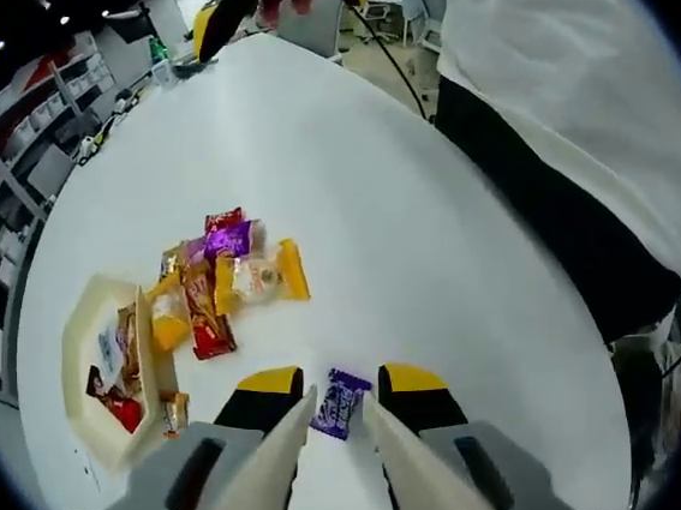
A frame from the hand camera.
Find the distance between the spot at pixel (208, 359) and the camera.
166 mm
Is the distance from the camera to the spot at pixel (419, 174) greater than the distance to the spot at pixel (308, 316)? (Y/N)
Y
I'd like the distance from the camera to the spot at pixel (366, 89).
338 mm
i need the depth for the spot at pixel (413, 432)
58 mm
is the camera less than 91 mm away from the spot at pixel (163, 364)
(Y/N)
N
Estimate how far from the lens the spot at pixel (262, 299) is.
180 mm
How far is the spot at pixel (419, 174) located from the spot at pixel (208, 359)?
248 mm
